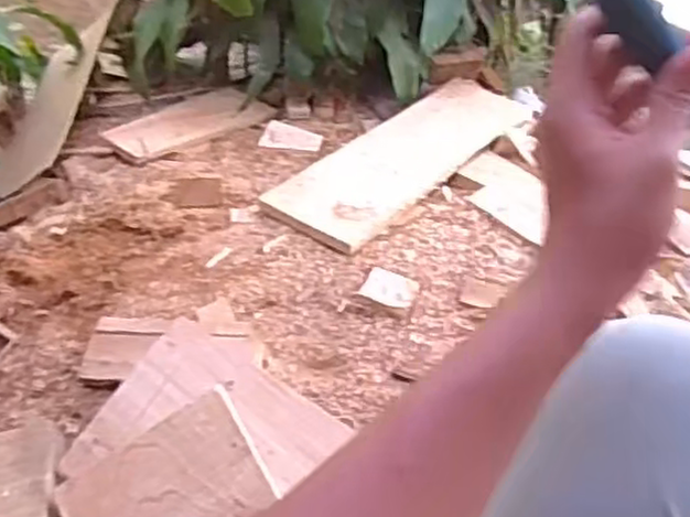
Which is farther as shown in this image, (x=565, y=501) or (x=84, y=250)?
(x=84, y=250)

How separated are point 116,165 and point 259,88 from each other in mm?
296

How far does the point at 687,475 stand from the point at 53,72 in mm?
1448

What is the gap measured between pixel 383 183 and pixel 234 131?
36.3cm

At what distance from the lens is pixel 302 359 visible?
1054 mm

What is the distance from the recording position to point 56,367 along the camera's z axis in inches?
40.47

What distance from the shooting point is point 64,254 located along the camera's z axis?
117.4cm

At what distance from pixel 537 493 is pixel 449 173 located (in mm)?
957

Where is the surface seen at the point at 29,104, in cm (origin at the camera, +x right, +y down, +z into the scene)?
(-61.5, -30.5, 157.1)

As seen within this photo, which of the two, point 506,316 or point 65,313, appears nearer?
point 506,316

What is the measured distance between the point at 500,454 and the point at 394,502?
5.5 cm

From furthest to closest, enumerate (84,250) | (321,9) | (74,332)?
(321,9) → (84,250) → (74,332)

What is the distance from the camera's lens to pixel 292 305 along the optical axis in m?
1.110

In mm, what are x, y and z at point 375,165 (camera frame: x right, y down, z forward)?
(53, -159, 1343)

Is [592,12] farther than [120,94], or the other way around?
[120,94]

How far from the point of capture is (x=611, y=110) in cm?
39.0

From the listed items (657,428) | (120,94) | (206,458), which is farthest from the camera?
(120,94)

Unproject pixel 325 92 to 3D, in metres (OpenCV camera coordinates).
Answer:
(-0.039, -0.350, 1.642)

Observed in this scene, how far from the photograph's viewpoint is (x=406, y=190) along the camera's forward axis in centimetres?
130.3

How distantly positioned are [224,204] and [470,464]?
3.050 feet

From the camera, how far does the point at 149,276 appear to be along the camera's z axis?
44.63 inches

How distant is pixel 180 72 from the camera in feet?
5.340

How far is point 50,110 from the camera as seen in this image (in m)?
1.549
